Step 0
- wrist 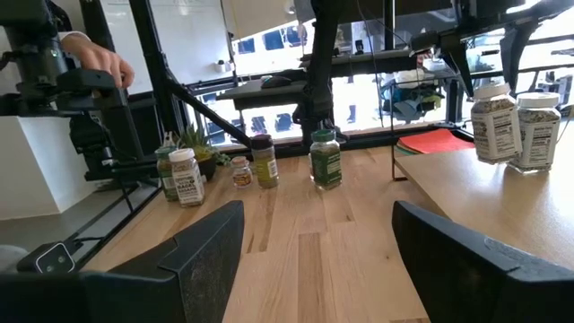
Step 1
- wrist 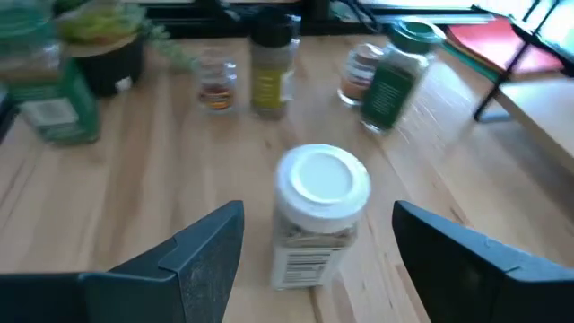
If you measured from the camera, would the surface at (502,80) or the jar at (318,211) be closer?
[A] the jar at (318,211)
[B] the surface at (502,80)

A

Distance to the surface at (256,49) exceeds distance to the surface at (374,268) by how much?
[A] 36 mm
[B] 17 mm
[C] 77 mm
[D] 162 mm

A

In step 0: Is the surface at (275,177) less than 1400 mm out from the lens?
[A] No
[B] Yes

B

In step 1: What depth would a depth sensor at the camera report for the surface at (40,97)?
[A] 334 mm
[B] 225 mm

B

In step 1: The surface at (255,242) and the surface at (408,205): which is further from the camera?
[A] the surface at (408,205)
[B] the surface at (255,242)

B

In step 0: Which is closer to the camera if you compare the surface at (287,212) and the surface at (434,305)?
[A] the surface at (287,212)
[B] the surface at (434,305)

B

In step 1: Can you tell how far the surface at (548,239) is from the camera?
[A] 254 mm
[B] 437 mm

A

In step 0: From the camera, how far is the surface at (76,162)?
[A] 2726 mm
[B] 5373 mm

A

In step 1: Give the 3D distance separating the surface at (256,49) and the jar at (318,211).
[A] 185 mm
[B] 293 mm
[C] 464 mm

A

